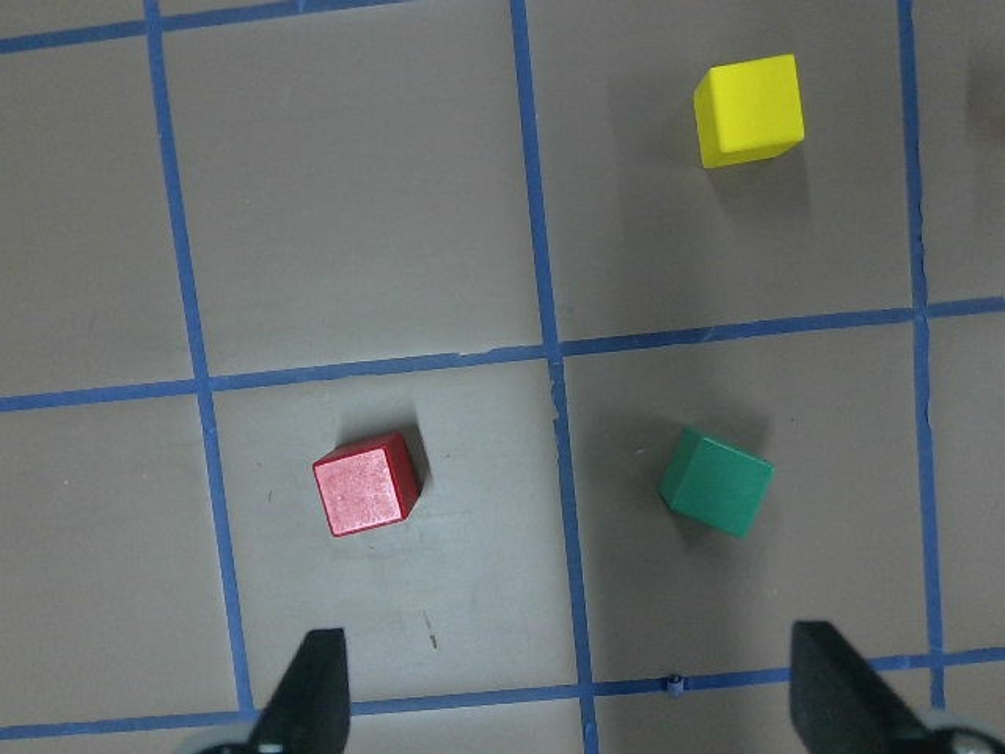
Q: Can I get the width of the red block?
A: 6.4cm
